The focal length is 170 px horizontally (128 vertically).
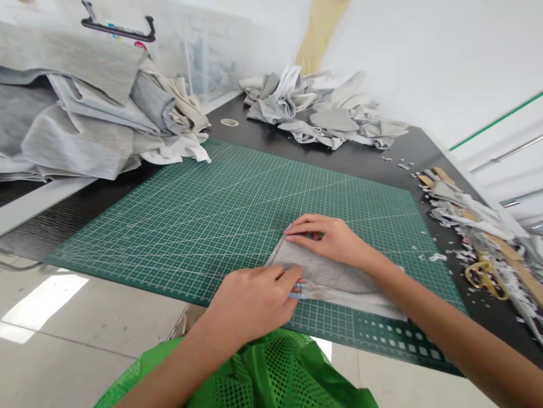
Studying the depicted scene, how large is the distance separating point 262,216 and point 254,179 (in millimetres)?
128

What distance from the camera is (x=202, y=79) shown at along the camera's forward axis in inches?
21.16

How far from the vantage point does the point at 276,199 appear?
36.9cm

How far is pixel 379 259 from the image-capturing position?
0.245 meters

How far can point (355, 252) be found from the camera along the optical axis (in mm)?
246

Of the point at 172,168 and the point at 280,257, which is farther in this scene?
the point at 172,168

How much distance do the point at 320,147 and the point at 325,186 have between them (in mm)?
267

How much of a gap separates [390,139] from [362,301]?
75.7 cm

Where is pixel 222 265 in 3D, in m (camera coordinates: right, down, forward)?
(-0.074, 0.119, 0.251)

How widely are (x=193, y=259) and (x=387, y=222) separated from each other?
40.4 centimetres

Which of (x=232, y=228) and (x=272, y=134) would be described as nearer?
(x=232, y=228)

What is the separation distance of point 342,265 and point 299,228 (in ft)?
0.347

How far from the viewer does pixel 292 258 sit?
279mm

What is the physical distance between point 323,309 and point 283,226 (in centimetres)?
16.6

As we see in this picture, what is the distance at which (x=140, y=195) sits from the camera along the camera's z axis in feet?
0.971

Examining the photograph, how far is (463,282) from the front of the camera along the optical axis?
1.146 feet

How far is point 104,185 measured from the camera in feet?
0.985

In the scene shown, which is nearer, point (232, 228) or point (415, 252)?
point (232, 228)

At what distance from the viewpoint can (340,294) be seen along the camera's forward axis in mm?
249

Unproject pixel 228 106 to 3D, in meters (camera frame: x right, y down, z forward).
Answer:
(-0.208, -0.622, 0.812)

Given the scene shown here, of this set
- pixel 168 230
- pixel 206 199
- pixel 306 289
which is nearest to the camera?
pixel 306 289

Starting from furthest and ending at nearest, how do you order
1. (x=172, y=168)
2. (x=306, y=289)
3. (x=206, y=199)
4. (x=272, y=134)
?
(x=272, y=134) → (x=172, y=168) → (x=206, y=199) → (x=306, y=289)

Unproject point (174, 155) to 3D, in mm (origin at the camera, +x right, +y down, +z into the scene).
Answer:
(-215, -143, 364)
